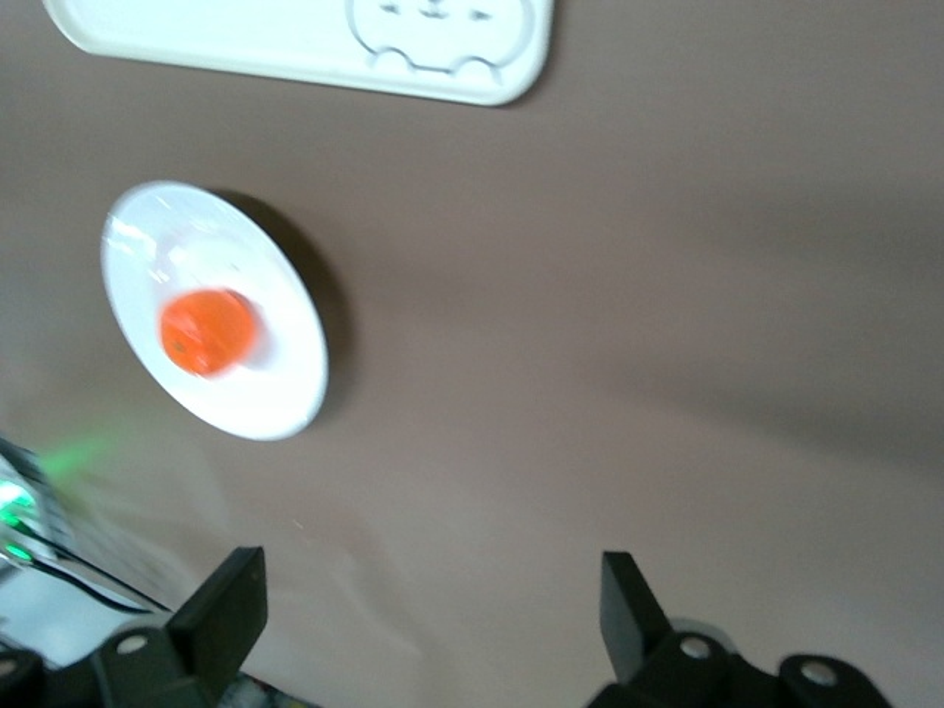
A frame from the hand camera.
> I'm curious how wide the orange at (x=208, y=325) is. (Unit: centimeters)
I'd estimate 7.4 cm.
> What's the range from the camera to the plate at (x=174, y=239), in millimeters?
465 mm.
